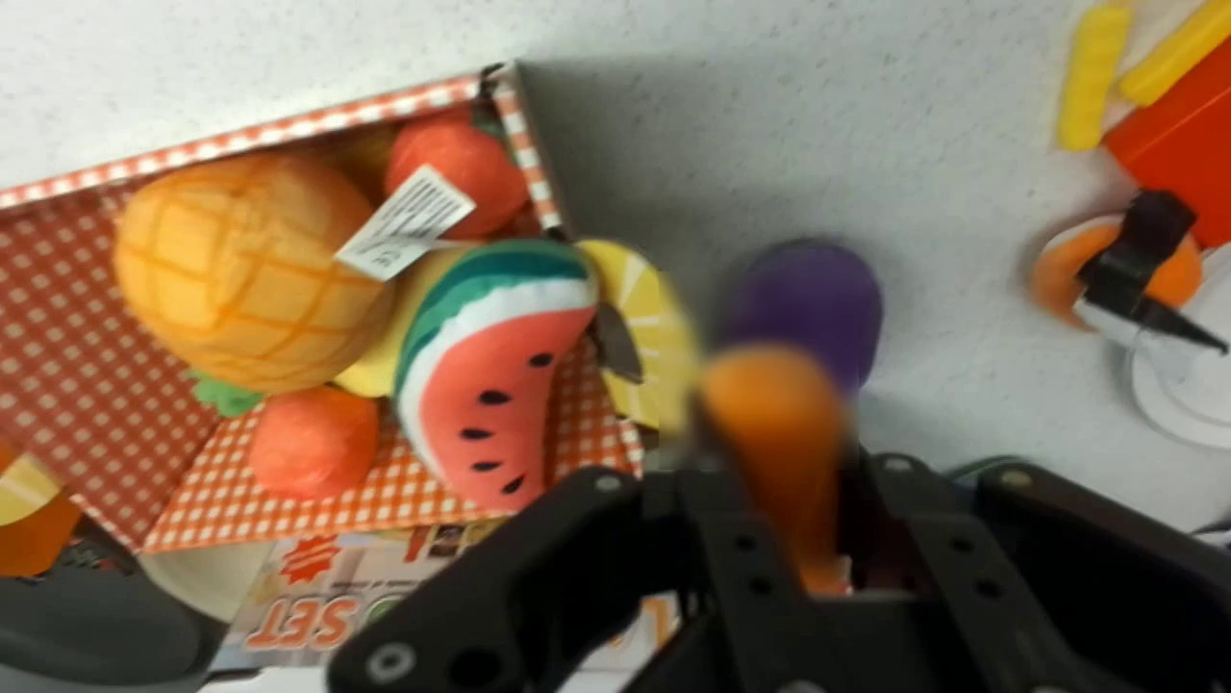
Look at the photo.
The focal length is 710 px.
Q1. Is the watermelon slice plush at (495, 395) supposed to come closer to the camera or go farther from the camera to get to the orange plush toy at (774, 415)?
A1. closer

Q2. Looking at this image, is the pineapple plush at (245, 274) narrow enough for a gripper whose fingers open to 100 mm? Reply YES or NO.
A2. YES

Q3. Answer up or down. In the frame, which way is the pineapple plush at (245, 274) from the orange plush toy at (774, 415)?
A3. up

